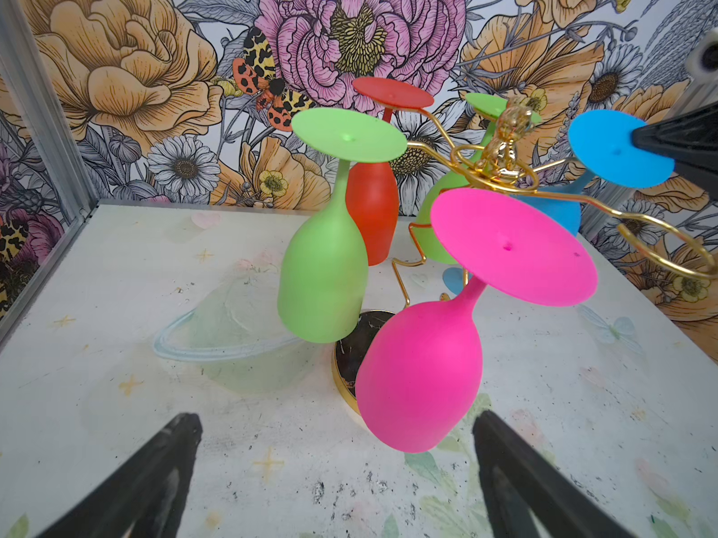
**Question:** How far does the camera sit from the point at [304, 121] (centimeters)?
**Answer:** Approx. 18.9 centimeters.

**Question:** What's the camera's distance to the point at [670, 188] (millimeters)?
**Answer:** Approx. 727 millimeters.

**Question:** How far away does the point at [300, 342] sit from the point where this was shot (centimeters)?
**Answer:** Approx. 43.2 centimeters.

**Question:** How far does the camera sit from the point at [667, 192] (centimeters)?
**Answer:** Approx. 73.4 centimeters.

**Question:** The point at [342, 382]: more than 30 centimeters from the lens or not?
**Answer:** Yep.

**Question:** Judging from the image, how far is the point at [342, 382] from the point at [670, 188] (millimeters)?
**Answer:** Approx. 846 millimeters.

